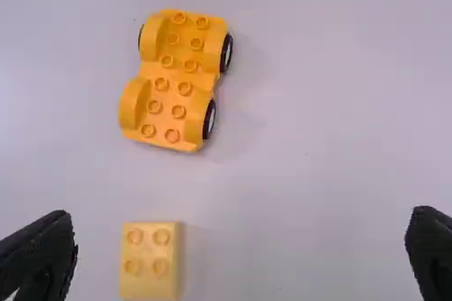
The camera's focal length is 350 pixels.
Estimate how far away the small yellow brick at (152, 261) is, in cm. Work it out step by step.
Real size ~ 3.6 cm
Edges: (120, 260), (181, 262)
Size in pixels = sqrt((181 - 120)**2 + (262 - 260)**2) = 61 px
Distance = focal length * real size / size in pixels = 350 * 3.6 / 61 = 20.7 cm
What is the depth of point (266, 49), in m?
0.258
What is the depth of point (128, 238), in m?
0.207
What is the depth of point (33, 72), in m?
0.259
